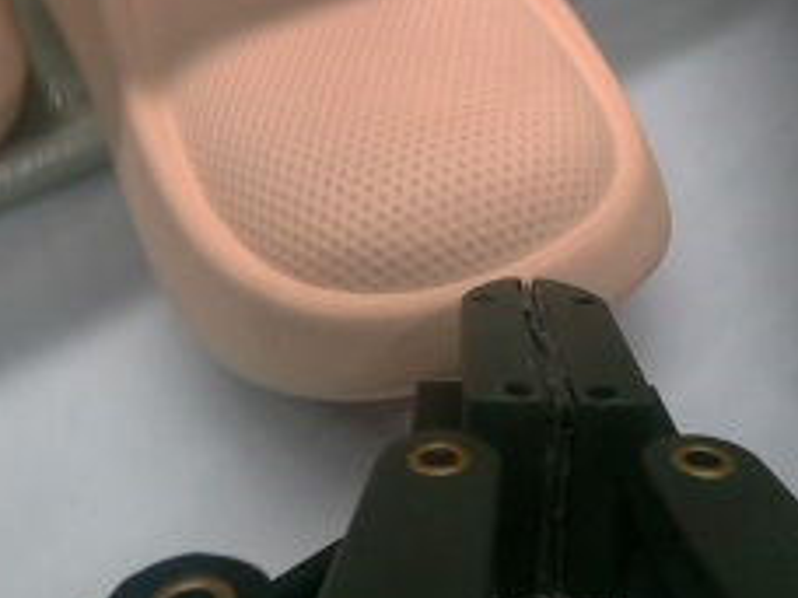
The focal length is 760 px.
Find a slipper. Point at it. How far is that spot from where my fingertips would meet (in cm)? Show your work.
Where the fingertips would meet: at (544, 377), depth ≈ 11.2 cm
Slipper: at (379, 152), depth ≈ 12.7 cm
Ahead = object depth - fingertip depth = 12.7 - 11.2 = 1.5 cm
Right of the fingertips ≈ -2.6 cm
Down from the fingertips ≈ -3.7 cm
Straight-line distance = √(ahead² + right² + down²) = √(1.5² + (-2.6)² + (-3.7)²) = 4.8 cm
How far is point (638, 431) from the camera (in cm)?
8.4
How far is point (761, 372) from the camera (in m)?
0.145
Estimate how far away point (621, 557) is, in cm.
8.5
